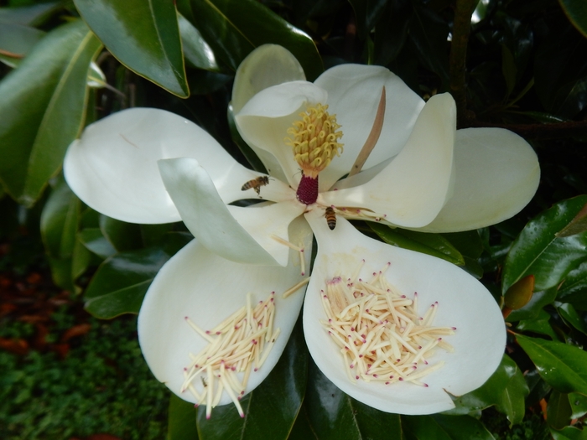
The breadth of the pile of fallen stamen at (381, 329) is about 2.3 inches.
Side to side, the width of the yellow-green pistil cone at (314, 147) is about 1.1 inches.
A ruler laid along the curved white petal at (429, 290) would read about 4.2 inches.
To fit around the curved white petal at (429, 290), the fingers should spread 2.8 inches.
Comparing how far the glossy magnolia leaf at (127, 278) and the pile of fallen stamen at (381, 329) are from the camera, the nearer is the pile of fallen stamen.
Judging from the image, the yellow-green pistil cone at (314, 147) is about 2.0 inches long.
